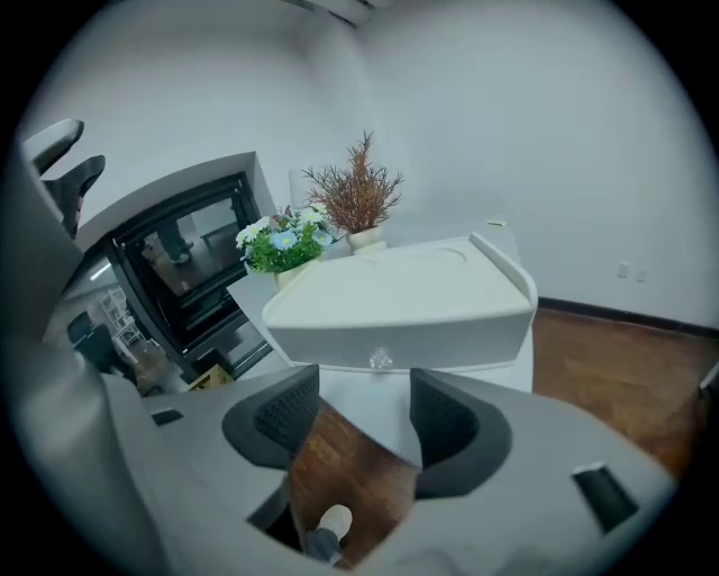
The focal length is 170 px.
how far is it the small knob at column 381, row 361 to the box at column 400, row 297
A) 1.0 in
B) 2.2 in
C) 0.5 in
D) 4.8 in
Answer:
B)
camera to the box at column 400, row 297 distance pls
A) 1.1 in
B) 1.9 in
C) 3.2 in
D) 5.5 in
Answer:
D)
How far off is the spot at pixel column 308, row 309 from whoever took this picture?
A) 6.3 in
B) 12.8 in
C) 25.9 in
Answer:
A)
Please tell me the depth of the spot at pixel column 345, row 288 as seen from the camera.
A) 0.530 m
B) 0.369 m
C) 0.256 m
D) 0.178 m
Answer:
D)
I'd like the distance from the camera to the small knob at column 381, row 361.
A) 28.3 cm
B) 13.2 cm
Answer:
B)
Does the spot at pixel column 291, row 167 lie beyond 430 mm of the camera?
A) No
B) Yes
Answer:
B)
